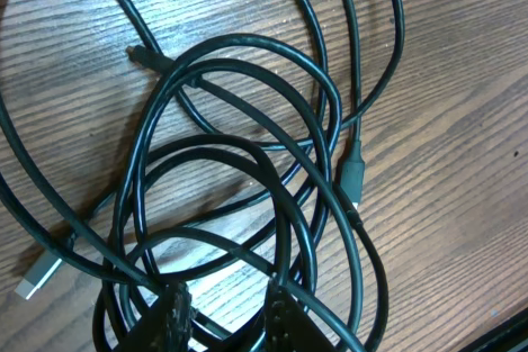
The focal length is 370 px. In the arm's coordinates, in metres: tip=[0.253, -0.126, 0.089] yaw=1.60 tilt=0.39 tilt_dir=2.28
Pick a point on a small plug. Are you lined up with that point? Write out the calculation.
Small plug: at (352, 163)
Spot straight below the gripper: (172, 197)
Gap right in the picture ≈ 0.104 m
Gap up in the picture ≈ 0.013 m
Picture right, in the arm's axes = (cos(yaw), sin(yaw)) = (cos(1.60), sin(1.60)) = (-0.029, 1.000)
Picture up, in the arm's axes = (-sin(yaw), cos(yaw)) = (-1.000, -0.029)
Move = gap right × picture right + gap up × picture up = 0.104 × (-0.029, 1.000) + 0.013 × (-1.000, -0.029) = (-0.016, 0.104) m
Goal = tip + move = (0.253, -0.126) + (-0.016, 0.104) = (0.237, -0.022) m
Length of the move = √((-0.016)² + 0.104²) = 0.105 m
Lined up (within 0.02 m)? 0.105 ≥ 0.02, so no
